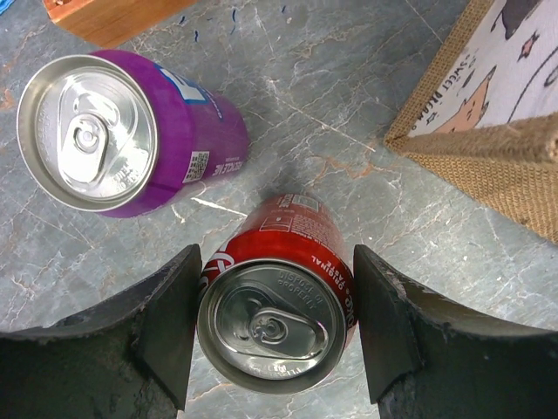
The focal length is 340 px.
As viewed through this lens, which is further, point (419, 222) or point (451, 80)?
point (419, 222)

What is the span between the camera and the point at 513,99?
3.83 inches

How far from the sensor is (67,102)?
118 mm

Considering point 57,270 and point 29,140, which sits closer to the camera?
point 29,140

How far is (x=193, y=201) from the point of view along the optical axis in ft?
0.78

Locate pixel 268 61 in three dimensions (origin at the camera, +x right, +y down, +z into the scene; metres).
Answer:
(-0.010, -0.094, 0.216)

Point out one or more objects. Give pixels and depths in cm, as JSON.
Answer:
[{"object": "purple can", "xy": [130, 130], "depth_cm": 11.7}]

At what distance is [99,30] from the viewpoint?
201 millimetres

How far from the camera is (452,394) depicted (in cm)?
6.3

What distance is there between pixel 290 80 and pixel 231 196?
0.09m

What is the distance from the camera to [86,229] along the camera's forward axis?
9.86 inches

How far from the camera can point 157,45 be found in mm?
222

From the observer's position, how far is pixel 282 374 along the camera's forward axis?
0.12 meters

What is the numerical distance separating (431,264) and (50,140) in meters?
0.22

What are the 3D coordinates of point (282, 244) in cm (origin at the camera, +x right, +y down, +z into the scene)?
(-0.1, 1.3, 12.1)

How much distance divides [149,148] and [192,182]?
2.8 centimetres

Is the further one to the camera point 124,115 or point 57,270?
point 57,270

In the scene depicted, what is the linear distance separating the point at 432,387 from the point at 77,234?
261mm
